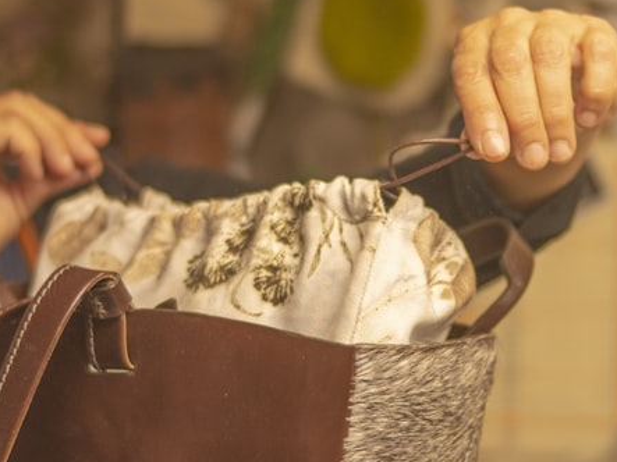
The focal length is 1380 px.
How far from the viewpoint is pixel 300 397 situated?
621 millimetres

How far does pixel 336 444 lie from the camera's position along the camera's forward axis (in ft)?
2.04

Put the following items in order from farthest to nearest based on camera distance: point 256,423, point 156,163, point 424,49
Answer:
point 424,49
point 156,163
point 256,423

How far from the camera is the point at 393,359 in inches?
24.4

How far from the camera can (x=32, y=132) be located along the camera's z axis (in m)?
0.87

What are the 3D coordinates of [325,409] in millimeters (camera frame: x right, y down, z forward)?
(8, 80, 621)

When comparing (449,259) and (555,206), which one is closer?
(449,259)

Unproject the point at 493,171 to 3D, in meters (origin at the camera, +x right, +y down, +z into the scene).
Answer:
(0.11, -0.03, 0.79)

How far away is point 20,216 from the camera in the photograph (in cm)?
90

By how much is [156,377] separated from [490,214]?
0.84 feet

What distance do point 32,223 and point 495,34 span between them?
478mm

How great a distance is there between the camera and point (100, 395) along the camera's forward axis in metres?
0.64

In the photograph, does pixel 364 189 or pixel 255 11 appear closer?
pixel 364 189

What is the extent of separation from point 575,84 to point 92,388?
275mm

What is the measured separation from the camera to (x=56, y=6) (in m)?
1.83

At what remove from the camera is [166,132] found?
176 centimetres

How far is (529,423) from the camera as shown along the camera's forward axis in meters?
1.61

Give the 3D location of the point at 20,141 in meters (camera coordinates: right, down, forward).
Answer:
(-0.18, -0.06, 0.86)

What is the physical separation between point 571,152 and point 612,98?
0.03m

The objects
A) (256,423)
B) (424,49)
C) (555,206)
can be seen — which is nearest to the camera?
(256,423)

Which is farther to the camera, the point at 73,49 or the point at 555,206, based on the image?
the point at 73,49

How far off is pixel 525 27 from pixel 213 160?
3.62 ft

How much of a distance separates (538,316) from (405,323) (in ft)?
3.31
